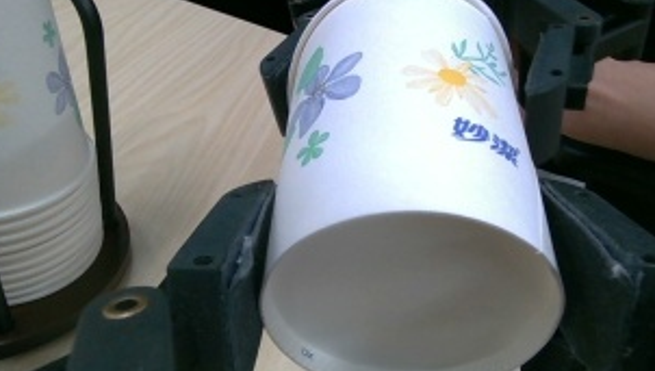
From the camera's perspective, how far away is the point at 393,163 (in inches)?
2.62

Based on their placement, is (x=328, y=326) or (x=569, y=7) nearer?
(x=328, y=326)

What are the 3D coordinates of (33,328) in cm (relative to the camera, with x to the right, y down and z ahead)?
(-11.8, 5.8, 19.7)

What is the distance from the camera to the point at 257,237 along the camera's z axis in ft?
0.254

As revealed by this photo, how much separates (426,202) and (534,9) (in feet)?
0.373

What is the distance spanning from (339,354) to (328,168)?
36 mm

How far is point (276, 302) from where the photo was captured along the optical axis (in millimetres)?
77

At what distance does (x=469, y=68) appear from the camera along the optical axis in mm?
85

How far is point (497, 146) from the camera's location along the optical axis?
0.240 ft

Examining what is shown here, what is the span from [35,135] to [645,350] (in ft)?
0.599

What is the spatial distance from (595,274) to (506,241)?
1.7cm

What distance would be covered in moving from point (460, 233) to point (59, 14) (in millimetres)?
468

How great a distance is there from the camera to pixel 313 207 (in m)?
0.069

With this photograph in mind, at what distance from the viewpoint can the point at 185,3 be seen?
1.673ft

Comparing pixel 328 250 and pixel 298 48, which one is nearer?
pixel 328 250

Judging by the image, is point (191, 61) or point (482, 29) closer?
point (482, 29)

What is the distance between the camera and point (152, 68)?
393 mm

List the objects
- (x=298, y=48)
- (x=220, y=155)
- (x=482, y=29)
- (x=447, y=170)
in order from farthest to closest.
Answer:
(x=220, y=155)
(x=298, y=48)
(x=482, y=29)
(x=447, y=170)

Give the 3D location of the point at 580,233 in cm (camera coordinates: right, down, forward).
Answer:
(3.9, 0.7, 7.0)

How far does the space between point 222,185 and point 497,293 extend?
253mm

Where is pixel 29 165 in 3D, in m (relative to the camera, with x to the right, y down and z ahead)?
(-0.104, -0.007, 0.171)

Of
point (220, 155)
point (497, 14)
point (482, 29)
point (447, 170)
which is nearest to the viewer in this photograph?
point (447, 170)

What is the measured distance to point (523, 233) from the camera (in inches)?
2.50
